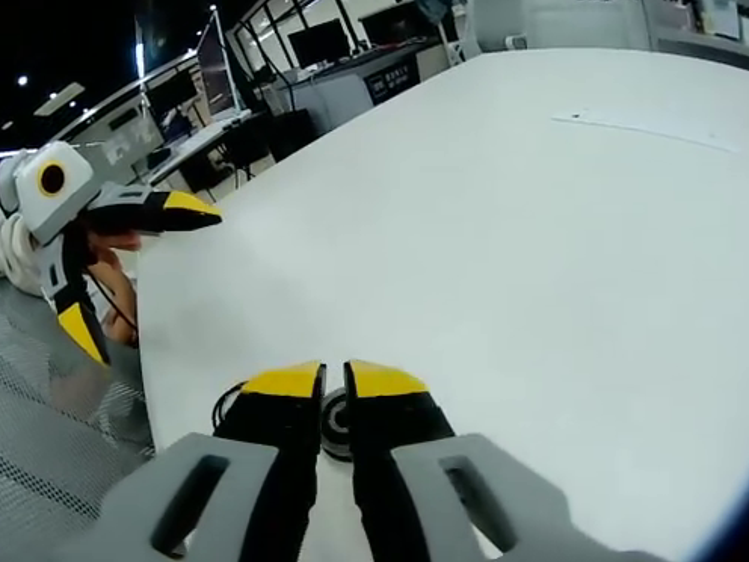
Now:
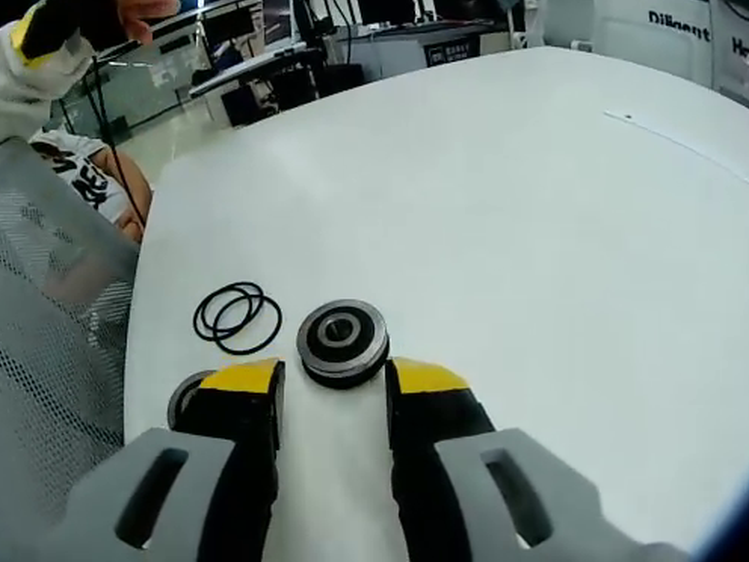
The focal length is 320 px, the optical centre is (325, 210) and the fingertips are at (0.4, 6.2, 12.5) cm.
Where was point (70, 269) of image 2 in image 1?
[70, 374]
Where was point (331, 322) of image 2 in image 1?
[338, 411]
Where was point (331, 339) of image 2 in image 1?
[340, 424]
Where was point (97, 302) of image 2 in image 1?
[103, 404]
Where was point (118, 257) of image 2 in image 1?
[114, 356]
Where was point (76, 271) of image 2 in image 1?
[76, 374]
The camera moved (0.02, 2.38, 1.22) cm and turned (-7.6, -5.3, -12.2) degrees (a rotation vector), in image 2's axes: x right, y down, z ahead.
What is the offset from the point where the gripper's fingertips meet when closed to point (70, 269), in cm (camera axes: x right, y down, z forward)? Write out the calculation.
Match in image 1: (70, 374)
Lens distortion: too large to triangulate
Depth by eye ~ 20.7 cm
Right of the camera ~ -21.9 cm
Down from the camera ~ 5.1 cm
From the fingertips = (right, down, depth) - fingertips = (-21.9, 5.1, 20.7) - (0.4, 6.2, 12.5) = (-22.3, -1.1, 8.2) cm
Between the fingers? no
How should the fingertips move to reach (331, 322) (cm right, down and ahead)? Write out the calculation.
Match in image 1: (338, 411)
Lens distortion: too large to triangulate
Depth by eye ~ 14.0 cm
Right of the camera ~ 0.3 cm
Down from the camera ~ 5.1 cm
From the fingertips = (right, down, depth) - fingertips = (0.3, 5.1, 14.0) - (0.4, 6.2, 12.5) = (-0.1, -1.1, 1.5) cm
Between the fingers? maybe
